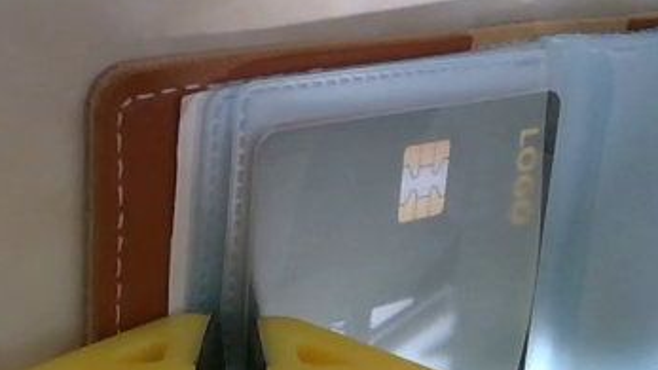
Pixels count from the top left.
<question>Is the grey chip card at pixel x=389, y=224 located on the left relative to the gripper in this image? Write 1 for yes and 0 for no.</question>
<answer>0</answer>
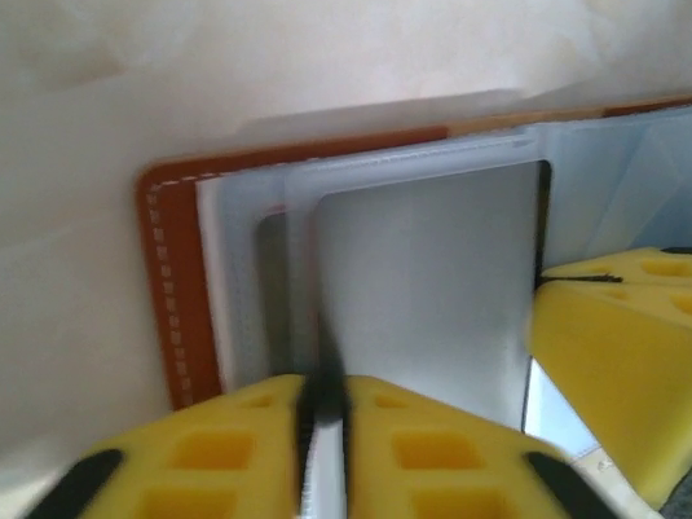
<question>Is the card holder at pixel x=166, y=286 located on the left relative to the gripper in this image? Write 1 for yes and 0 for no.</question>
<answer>1</answer>
